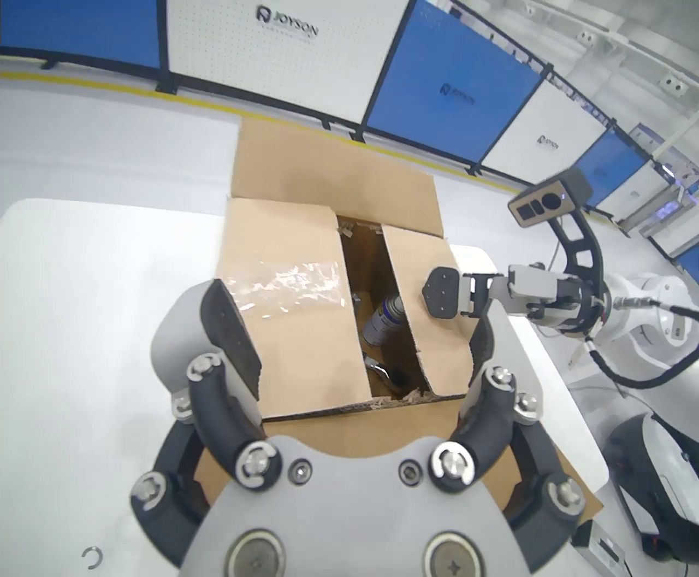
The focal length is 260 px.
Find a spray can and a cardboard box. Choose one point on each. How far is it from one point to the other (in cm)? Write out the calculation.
Spray can: pixel (384, 319), depth ~ 36.9 cm
Cardboard box: pixel (284, 262), depth ~ 26.1 cm
Gap in the image plane ~ 13.2 cm
Depth gap = 36.9 - 26.1 = 10.8 cm
Distance = sqrt(gap in the image plane**2 + depth gap**2) = sqrt(13.2**2 + 10.8**2) = 17.1 cm
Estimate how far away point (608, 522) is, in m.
1.107
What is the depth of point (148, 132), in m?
1.449
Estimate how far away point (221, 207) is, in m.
1.338
